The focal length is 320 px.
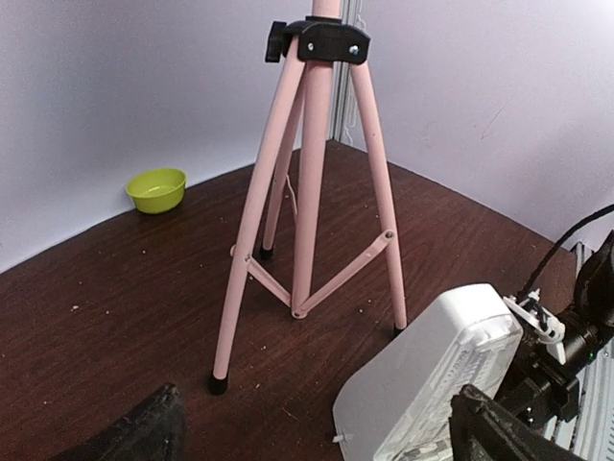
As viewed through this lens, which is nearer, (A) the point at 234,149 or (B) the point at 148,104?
(B) the point at 148,104

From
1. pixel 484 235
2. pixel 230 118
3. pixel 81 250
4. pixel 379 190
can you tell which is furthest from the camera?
pixel 230 118

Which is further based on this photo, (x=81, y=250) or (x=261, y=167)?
(x=81, y=250)

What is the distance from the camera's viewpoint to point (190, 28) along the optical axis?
1.578ft

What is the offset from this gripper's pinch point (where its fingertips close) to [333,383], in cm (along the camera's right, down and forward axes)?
(1.7, 9.6, 22.1)

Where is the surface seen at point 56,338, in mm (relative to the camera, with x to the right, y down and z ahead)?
(-325, 123, 302)

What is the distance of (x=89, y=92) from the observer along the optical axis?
1.329 ft

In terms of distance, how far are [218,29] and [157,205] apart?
0.363 m

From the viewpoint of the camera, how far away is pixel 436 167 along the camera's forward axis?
2.554 feet

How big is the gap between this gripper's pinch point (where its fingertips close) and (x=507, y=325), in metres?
0.113

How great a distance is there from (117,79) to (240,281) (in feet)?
1.492

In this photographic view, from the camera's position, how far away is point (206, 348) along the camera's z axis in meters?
0.333

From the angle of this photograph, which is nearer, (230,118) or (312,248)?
(312,248)

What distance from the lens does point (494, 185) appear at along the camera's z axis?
2.255 ft

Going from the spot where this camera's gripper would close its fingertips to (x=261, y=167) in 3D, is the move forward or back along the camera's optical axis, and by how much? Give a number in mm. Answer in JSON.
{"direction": "forward", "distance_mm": 116}

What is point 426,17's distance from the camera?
24.35 inches

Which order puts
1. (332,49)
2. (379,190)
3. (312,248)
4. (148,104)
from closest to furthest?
(332,49)
(379,190)
(312,248)
(148,104)

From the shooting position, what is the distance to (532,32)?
0.474m

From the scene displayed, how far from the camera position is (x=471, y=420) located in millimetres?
79

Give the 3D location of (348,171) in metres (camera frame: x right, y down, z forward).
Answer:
(0.075, -0.157, 0.723)

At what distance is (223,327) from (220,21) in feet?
1.881

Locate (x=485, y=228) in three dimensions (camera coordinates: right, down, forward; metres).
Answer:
(0.341, -0.024, 0.586)

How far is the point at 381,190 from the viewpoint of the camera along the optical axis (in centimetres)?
25.5

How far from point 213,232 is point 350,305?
0.815ft

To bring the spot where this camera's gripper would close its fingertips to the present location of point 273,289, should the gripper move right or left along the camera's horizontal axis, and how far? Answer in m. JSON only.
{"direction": "left", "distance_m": 0.043}

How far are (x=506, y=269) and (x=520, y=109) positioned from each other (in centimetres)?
37.0

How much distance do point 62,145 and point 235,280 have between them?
1.440ft
